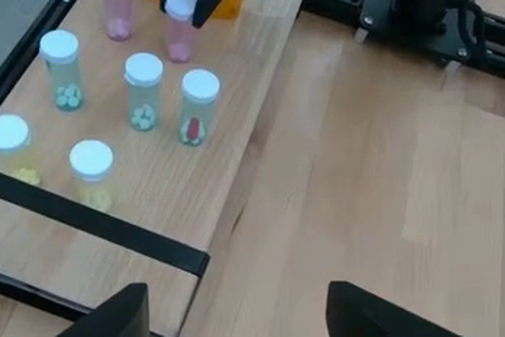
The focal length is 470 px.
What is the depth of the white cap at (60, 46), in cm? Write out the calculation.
True size ≈ 2.6 cm
Edge pixels: (39, 46), (77, 46)
Apparent size = 77 - 39 = 38 px
Distance = focal length · true size / apparent size = 470 · 2.6 / 38 = 32.2 cm
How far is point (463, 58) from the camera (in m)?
0.509
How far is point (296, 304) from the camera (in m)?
0.387
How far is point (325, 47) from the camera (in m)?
0.522
